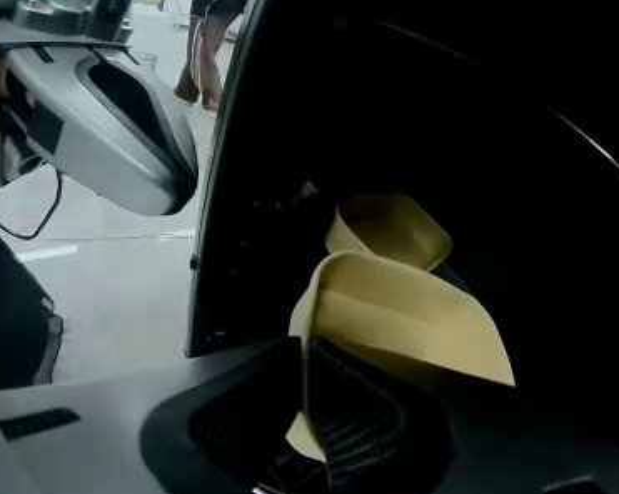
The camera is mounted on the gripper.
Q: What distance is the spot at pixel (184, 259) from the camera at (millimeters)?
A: 879
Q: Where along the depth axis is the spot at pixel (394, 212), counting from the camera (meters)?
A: 0.317
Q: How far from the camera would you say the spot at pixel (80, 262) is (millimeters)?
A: 683
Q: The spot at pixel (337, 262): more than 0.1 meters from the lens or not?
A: Yep.
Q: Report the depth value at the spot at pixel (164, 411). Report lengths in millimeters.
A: 56
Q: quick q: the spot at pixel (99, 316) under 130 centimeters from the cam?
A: Yep.
